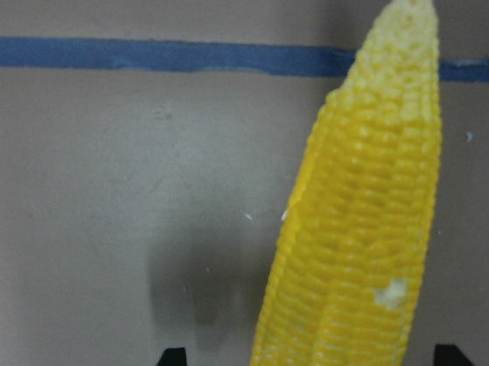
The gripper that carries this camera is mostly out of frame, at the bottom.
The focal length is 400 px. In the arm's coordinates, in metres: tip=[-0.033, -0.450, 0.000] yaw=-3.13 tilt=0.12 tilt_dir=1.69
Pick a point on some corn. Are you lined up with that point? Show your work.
Corn: pixel (341, 293)
Going straight down, the gripper lands at: (306, 356)
Offset right in the picture ~ 0.008 m
Offset up in the picture ~ 0.040 m
Picture right, in the arm's axes = (cos(yaw), sin(yaw)) = (cos(-3.13), sin(-3.13)) = (-1.000, -0.012)
Picture up, in the arm's axes = (-sin(yaw), cos(yaw)) = (0.012, -1.000)
Move = offset right * picture right + offset up * picture up = 0.008 * (-1.000, -0.012) + 0.040 * (0.012, -1.000) = (-0.008, -0.040) m
New position = tip + move = (-0.033, -0.450) + (-0.008, -0.040) = (-0.041, -0.490) m
Length of the move = sqrt((-0.008)**2 + (-0.040)**2) = 0.041 m
Lined up (within 0.02 m)? 0.041 >= 0.02, so no
